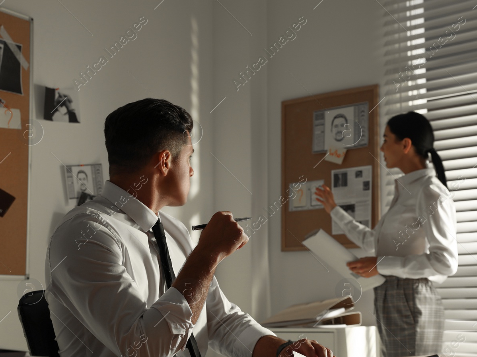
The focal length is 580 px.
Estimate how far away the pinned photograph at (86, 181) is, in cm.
290.4
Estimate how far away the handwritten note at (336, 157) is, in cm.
358.2
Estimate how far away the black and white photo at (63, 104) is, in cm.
286.1
